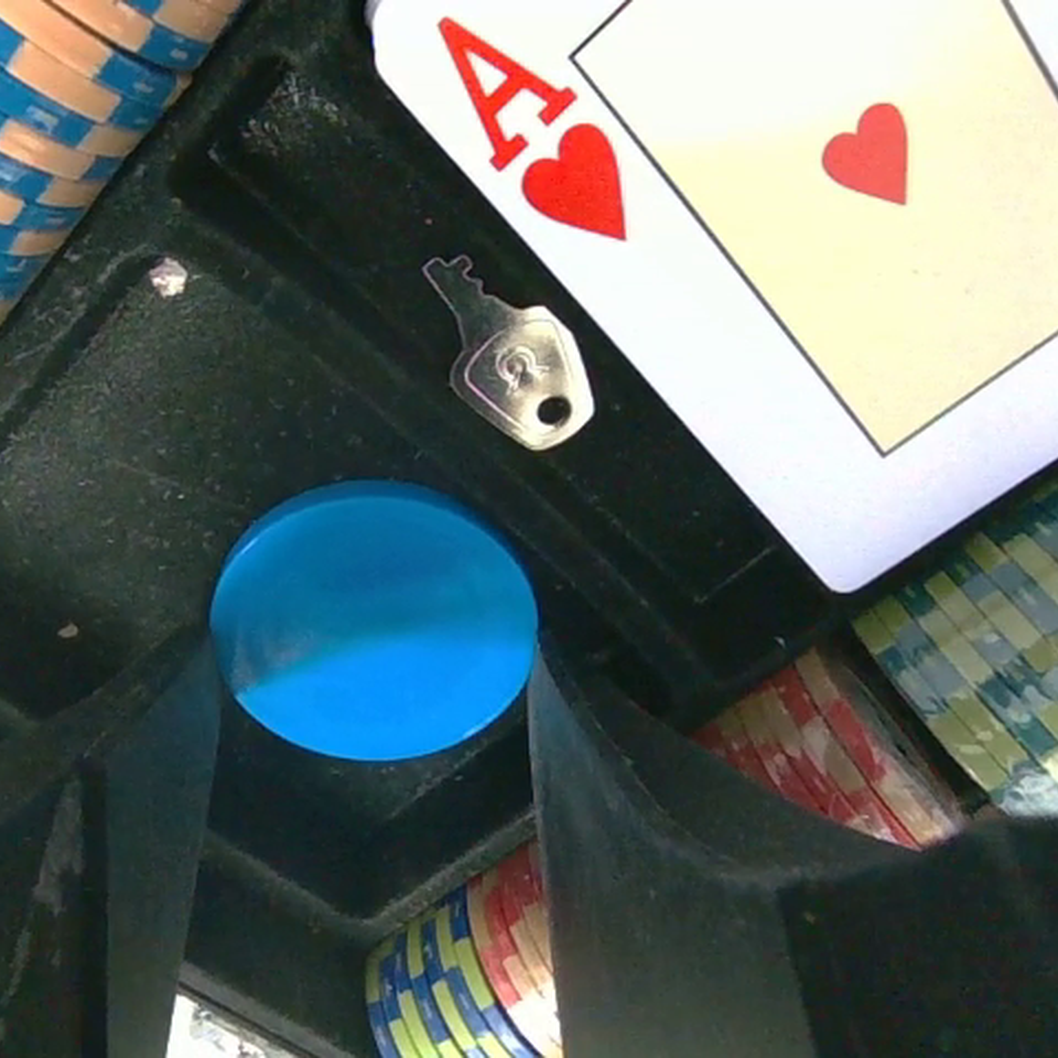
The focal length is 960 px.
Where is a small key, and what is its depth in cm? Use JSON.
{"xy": [519, 364], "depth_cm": 12.7}
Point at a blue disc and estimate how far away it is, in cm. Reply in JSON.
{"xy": [373, 624], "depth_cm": 14.4}
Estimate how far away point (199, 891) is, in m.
0.15
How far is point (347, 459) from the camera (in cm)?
13.7
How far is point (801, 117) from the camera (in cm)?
9.5
